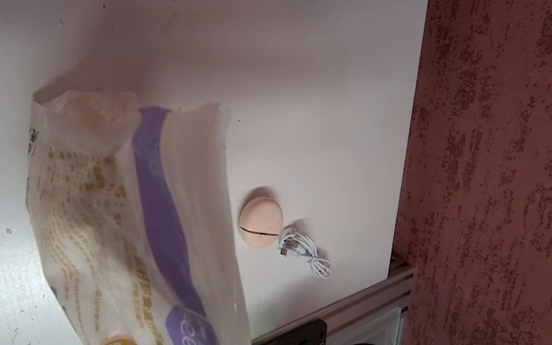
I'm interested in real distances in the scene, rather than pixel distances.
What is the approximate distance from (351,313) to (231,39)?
392 mm

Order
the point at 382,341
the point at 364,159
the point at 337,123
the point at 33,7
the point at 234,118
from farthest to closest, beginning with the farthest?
the point at 382,341 > the point at 364,159 > the point at 337,123 > the point at 234,118 > the point at 33,7

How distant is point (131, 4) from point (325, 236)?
1.031 ft

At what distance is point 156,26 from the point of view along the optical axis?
24.9cm

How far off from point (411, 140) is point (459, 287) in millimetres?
221

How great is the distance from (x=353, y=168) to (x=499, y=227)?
0.222 m

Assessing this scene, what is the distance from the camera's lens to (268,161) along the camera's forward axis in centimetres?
34.4

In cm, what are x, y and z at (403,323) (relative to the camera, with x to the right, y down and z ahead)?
(21.7, 25.0, 60.2)

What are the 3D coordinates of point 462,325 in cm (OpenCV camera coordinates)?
(27.8, 22.1, 53.9)

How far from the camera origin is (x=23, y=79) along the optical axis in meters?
0.196

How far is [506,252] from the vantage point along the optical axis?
49.0 cm

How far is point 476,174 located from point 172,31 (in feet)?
1.458

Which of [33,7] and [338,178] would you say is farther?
[338,178]

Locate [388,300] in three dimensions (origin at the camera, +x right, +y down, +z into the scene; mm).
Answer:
(176, 196, 555)

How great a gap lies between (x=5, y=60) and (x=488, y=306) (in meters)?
0.617

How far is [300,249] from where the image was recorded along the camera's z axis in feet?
1.263

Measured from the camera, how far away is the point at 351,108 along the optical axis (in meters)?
0.412

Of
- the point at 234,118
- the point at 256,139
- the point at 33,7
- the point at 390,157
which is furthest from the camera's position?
the point at 390,157

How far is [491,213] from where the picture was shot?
19.64 inches

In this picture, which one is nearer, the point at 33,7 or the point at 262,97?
the point at 33,7

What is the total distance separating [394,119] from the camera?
0.468 m

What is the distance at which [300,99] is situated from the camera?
35.7 centimetres

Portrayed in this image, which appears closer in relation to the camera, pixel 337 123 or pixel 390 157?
pixel 337 123
